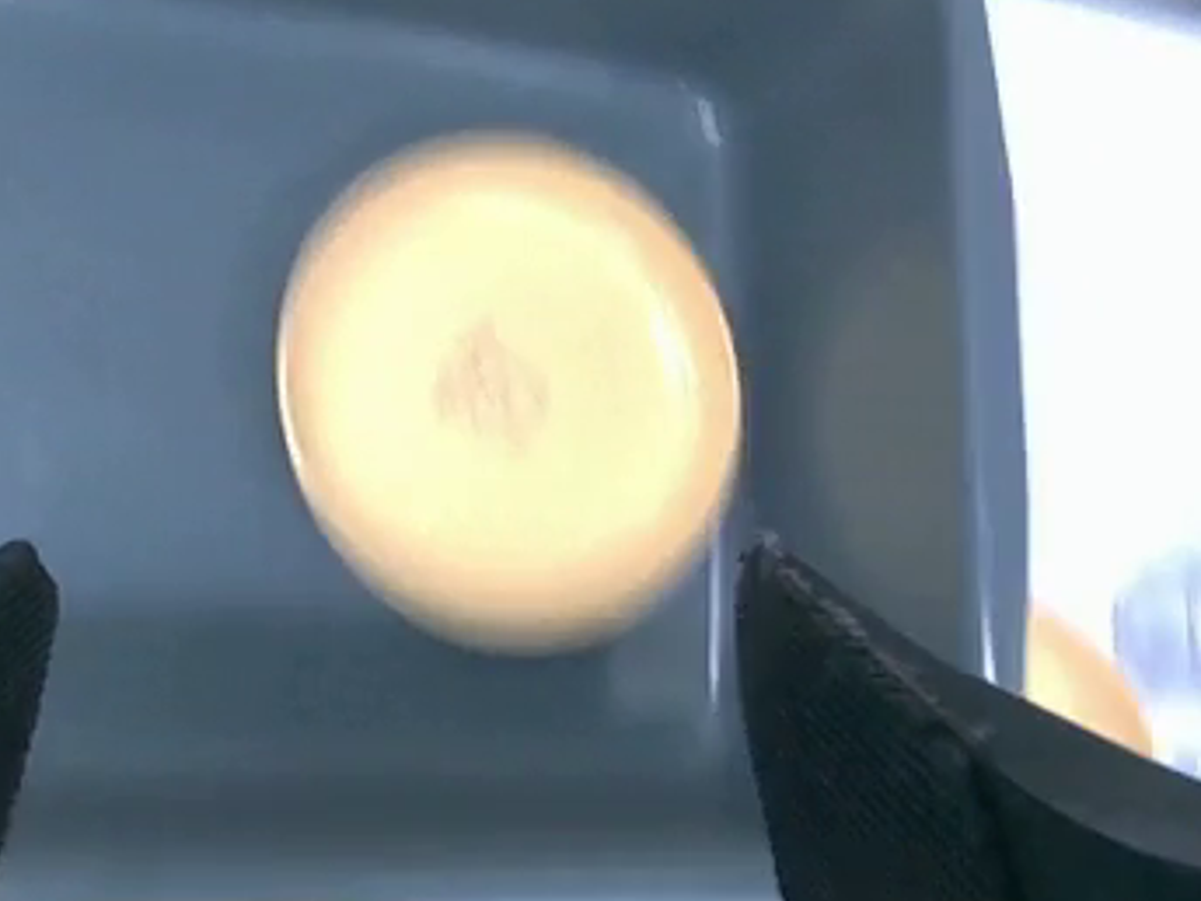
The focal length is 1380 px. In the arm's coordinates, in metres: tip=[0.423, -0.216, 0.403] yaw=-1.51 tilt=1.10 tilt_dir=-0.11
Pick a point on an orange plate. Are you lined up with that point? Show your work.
Orange plate: pixel (504, 350)
Spot straight below the gripper: (80, 637)
Offset right in the picture ≈ 0.163 m
Offset up in the picture ≈ 0.120 m
Picture right, in the arm's axes = (cos(yaw), sin(yaw)) = (cos(-1.51), sin(-1.51)) = (0.061, -0.998)
Picture up, in the arm's axes = (-sin(yaw), cos(yaw)) = (0.998, 0.061)
Move = offset right × picture right + offset up × picture up = 0.163 × (0.061, -0.998) + 0.120 × (0.998, 0.061) = (0.130, -0.155) m
New position = tip + move = (0.423, -0.216) + (0.130, -0.155) = (0.553, -0.371) m
Length of the move = √(0.130² + (-0.155)²) = 0.202 m
Lined up (within 0.02 m)? 0.202 ≥ 0.02, so no
